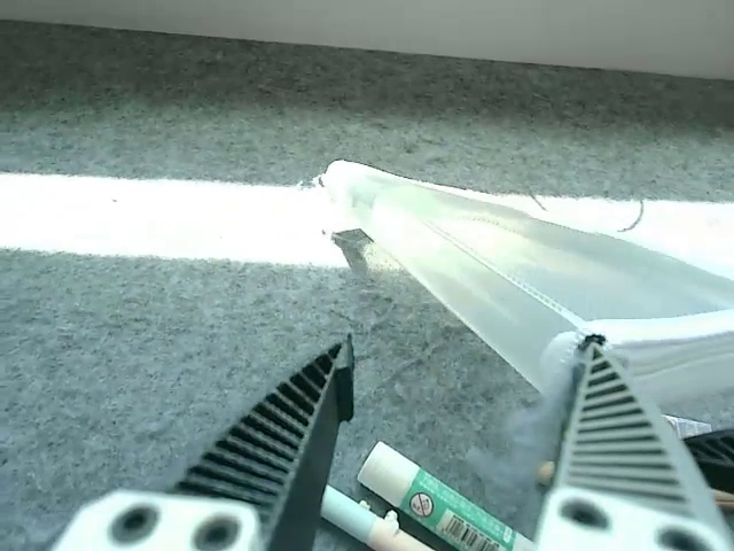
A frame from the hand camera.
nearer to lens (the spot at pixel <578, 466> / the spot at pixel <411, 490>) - the spot at pixel <578, 466>
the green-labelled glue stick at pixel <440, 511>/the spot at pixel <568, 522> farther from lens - the green-labelled glue stick at pixel <440, 511>
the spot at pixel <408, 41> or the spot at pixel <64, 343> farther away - the spot at pixel <408, 41>
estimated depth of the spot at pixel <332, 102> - 16 in
